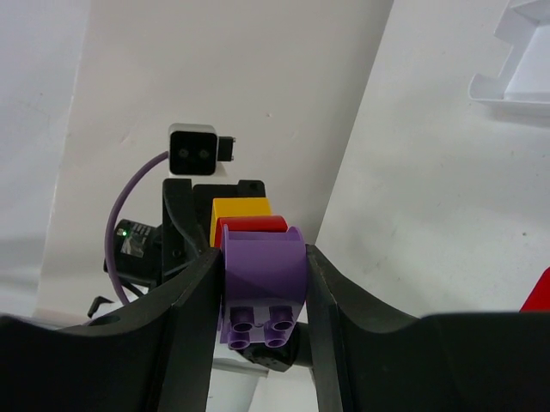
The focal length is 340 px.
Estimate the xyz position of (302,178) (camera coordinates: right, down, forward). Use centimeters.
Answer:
(5.7, -6.6, 77.0)

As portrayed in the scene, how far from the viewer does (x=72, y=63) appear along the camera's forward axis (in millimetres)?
693

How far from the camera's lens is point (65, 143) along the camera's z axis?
68.3 centimetres

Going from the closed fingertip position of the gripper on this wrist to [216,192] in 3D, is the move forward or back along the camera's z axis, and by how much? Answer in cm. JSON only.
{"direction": "forward", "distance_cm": 14.2}

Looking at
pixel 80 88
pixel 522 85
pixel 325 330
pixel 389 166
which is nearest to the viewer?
pixel 325 330

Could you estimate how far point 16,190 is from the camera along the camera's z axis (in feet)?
2.43

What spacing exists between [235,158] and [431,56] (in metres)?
0.42

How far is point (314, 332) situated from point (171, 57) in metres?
0.70

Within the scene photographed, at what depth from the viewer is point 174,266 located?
25.0cm

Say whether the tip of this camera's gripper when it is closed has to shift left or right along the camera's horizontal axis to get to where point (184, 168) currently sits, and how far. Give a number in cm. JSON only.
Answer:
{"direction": "left", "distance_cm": 7.7}

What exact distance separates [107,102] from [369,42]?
55.5cm

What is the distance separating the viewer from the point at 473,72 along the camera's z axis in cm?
36.4

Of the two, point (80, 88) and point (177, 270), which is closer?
point (177, 270)

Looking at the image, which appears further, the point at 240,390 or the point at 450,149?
the point at 240,390

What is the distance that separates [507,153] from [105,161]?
27.29 inches

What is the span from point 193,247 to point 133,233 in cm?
14.9

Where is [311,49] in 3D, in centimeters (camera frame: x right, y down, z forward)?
(7.2, -33.1, 70.2)

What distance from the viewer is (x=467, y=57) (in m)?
0.38

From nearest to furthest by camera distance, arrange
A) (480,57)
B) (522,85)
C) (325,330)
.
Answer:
1. (325,330)
2. (522,85)
3. (480,57)

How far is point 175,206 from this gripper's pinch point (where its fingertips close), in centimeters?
12.9

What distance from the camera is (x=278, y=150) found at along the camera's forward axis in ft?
2.45

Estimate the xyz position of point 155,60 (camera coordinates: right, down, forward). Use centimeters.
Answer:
(-23.9, -29.4, 66.9)

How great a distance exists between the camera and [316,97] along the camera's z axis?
728mm

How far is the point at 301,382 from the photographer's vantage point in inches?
23.81

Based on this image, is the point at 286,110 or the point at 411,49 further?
the point at 286,110

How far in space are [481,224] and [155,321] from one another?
0.31 metres

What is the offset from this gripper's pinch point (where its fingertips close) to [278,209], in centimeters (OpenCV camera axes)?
(0.8, -1.8, 63.1)
